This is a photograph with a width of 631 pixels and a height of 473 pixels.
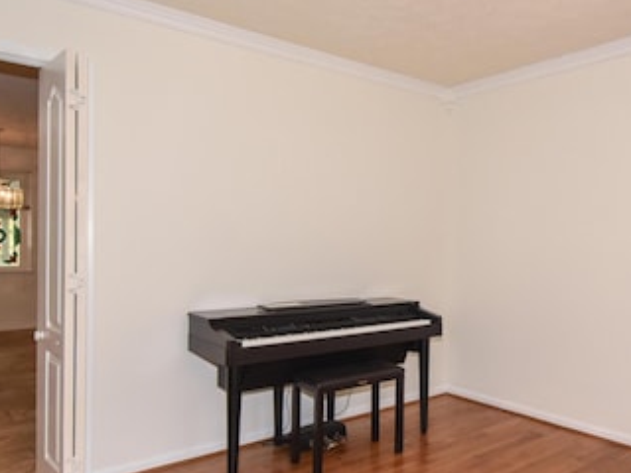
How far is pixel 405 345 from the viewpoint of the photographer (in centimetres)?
368

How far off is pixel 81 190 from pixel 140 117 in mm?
732

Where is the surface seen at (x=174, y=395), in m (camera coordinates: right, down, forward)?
(-0.76, 0.90, 3.36)

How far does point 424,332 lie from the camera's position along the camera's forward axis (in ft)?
11.6

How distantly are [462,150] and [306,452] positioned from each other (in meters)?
2.56

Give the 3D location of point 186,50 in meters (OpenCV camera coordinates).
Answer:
(-0.68, -1.03, 3.40)

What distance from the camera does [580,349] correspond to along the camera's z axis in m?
3.53

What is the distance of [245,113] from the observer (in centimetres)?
360

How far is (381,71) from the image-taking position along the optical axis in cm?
417

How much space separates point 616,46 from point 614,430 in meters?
2.39

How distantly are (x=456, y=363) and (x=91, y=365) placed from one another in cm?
269

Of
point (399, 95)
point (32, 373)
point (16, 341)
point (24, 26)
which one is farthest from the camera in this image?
point (16, 341)

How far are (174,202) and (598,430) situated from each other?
9.64 feet

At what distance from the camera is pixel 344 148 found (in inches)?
158

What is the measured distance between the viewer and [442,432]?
3641 mm

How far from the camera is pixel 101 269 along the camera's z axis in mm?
3154

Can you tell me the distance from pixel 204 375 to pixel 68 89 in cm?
168

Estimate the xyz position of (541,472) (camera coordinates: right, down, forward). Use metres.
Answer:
(1.25, 1.30, 2.95)

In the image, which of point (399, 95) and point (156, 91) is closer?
point (156, 91)

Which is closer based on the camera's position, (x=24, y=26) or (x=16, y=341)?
(x=24, y=26)

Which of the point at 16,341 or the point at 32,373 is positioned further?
the point at 16,341

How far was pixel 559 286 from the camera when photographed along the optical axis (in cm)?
368

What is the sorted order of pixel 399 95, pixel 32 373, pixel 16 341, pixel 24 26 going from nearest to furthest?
1. pixel 24 26
2. pixel 399 95
3. pixel 32 373
4. pixel 16 341
